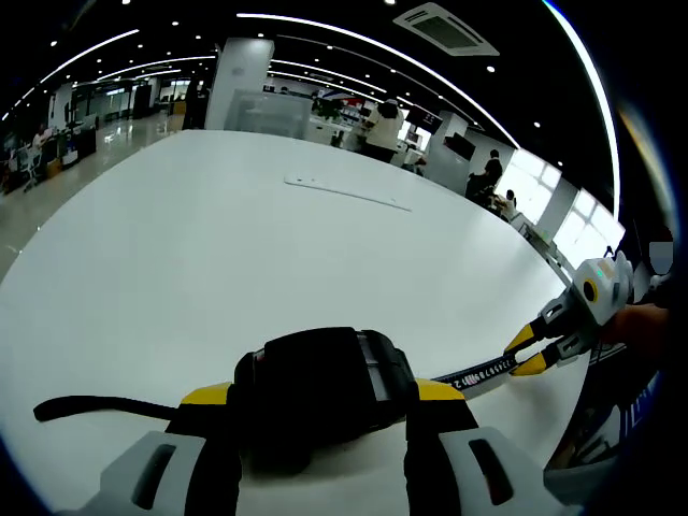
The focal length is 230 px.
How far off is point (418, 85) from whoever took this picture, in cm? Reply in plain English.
I'd estimate 410.0 cm.

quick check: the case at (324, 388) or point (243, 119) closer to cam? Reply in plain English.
That's the case at (324, 388).

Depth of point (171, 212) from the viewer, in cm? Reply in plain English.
I'd estimate 24.3 cm.

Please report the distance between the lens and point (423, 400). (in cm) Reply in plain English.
The depth is 8.0 cm.

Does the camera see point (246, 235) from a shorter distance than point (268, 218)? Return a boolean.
true

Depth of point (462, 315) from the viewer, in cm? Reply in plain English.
Point (462, 315) sits about 26.3 cm away.

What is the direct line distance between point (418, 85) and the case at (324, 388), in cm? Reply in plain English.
670.9 cm or so.

